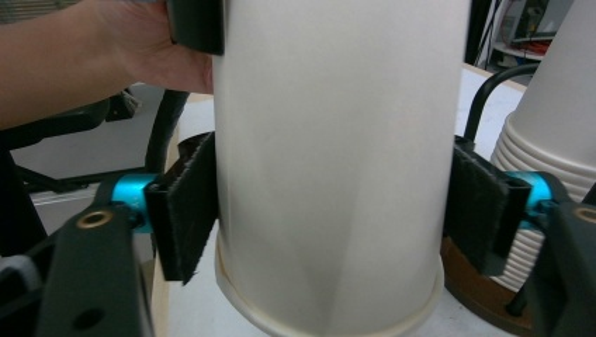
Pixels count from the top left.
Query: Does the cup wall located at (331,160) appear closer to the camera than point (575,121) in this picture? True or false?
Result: true
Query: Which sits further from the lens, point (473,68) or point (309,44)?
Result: point (473,68)
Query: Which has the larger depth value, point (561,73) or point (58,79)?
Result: point (58,79)
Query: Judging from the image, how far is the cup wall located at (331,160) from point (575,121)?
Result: 0.132 m
